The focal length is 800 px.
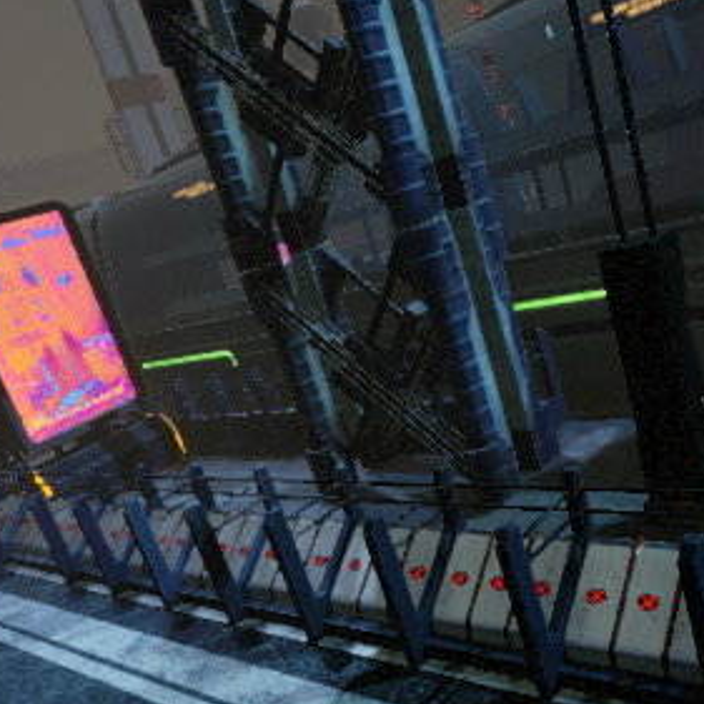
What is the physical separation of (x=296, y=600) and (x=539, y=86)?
1298 inches

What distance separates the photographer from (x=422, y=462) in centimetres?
1057

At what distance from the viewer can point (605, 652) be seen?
4.95 meters

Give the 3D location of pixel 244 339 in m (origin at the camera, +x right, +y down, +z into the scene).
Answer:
(-1.88, -0.13, 14.66)

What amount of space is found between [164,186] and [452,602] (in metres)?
29.6

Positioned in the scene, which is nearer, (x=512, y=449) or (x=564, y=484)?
(x=564, y=484)

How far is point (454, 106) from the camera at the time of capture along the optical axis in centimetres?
835

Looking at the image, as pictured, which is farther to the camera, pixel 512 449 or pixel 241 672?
pixel 512 449

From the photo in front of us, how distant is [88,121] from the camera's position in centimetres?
8440

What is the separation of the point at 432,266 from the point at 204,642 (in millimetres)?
4253

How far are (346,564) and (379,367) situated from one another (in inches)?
101

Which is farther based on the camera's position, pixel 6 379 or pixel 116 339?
pixel 6 379

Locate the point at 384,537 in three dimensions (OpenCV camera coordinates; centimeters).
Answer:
(25, 139, 579)

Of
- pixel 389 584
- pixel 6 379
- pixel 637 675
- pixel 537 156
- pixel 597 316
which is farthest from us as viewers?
pixel 6 379

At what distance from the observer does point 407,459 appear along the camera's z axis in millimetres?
10873

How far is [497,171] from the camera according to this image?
11145mm

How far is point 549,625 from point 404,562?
63.2 inches

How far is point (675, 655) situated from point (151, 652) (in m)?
5.15

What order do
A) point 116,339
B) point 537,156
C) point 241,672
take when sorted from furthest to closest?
point 116,339 → point 537,156 → point 241,672

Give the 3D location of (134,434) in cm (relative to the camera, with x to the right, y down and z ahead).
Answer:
(-378, 154, 1427)

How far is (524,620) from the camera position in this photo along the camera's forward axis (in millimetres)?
4933

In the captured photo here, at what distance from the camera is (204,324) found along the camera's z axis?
1527 cm

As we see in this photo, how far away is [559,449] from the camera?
941 cm
